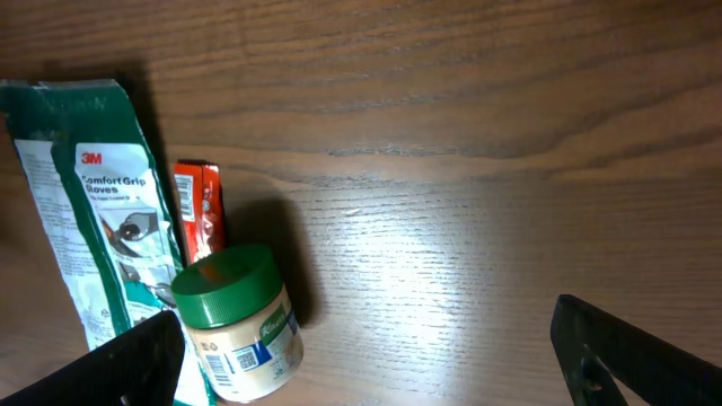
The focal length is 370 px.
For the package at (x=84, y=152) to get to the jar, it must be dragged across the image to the right.
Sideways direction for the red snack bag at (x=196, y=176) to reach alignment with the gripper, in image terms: right.
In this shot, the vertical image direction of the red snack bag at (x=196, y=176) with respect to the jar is up.
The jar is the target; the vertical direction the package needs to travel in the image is down.
